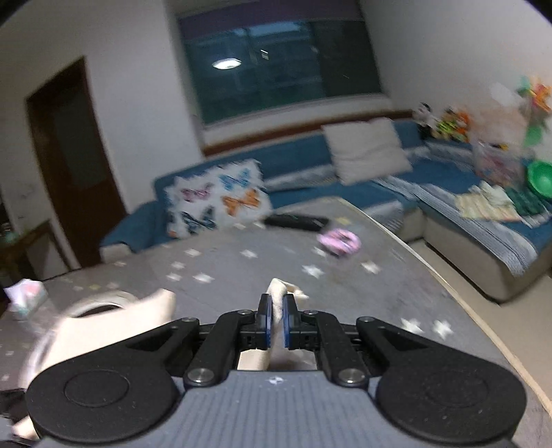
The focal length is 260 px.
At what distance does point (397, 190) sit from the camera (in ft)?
4.80

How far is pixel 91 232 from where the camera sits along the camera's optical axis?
6.818 ft

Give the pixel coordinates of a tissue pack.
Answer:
[25, 296]

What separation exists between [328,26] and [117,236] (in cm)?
291.4

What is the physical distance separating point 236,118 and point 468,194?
203.3 cm

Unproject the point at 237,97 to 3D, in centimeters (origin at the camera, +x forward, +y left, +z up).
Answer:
(230.7, 38.8, 143.7)

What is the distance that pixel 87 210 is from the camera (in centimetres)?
200.3

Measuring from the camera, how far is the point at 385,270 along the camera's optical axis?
34.1 cm

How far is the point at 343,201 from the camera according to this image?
59.7 cm

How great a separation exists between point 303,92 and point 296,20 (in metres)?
0.92

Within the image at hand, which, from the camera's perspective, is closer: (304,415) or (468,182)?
(304,415)

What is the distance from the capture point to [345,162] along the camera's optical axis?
175.8cm

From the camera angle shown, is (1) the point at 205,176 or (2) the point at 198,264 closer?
(2) the point at 198,264

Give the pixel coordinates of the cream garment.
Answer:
[277,296]

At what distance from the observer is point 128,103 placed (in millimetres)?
1615

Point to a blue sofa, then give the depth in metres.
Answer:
[357, 192], 1.579 metres

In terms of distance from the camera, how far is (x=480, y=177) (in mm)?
1223

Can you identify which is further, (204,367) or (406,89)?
(406,89)

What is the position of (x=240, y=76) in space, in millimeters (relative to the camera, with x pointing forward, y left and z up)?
(2227, 365, 1660)

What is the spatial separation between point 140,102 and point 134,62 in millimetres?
381
